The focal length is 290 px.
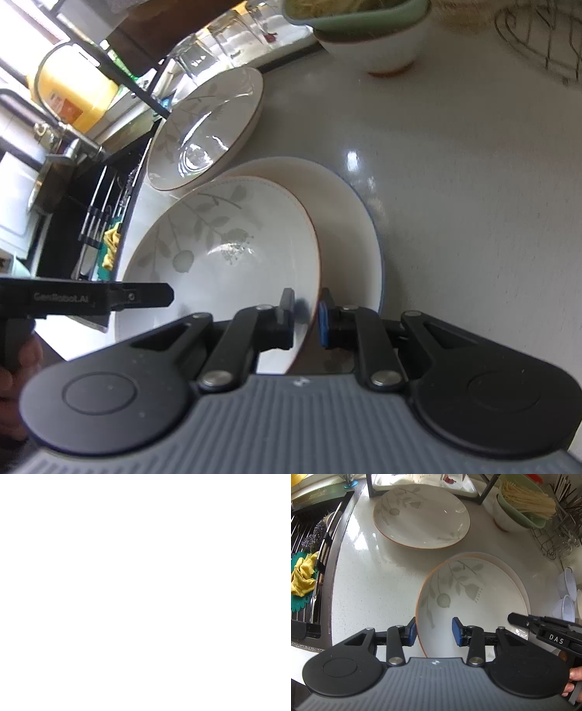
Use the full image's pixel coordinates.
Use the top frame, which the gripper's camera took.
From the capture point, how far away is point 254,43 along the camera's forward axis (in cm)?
36.5

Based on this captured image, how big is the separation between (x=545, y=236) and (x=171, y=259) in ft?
0.898

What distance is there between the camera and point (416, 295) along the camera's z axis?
0.553 ft

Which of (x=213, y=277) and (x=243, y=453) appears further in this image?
(x=213, y=277)

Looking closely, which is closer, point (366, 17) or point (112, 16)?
point (366, 17)

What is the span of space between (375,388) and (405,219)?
15.7 centimetres

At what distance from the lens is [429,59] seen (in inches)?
9.01

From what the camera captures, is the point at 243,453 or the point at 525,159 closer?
the point at 243,453

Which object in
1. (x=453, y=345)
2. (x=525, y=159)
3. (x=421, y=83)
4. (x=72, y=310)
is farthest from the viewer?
(x=421, y=83)

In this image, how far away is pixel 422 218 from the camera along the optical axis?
0.184 metres

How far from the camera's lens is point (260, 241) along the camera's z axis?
0.619 ft

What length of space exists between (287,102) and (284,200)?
0.187m

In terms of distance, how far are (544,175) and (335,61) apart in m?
0.257

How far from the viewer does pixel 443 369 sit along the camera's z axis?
0.054m

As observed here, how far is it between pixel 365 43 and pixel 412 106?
7.1cm

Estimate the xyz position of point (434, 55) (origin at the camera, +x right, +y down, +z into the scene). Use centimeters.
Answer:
(14.9, -18.8, 22.8)

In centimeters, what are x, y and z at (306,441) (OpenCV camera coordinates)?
(0.2, 3.4, 4.0)

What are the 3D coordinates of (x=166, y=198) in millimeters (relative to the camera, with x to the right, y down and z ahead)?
(-164, -49, 350)

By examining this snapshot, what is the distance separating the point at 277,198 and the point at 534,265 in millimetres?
172

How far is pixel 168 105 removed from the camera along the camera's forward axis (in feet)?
1.602

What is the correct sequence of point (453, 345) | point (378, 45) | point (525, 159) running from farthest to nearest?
point (378, 45), point (525, 159), point (453, 345)

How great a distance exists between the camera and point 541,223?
13.8 cm

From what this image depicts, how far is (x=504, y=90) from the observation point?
178 mm
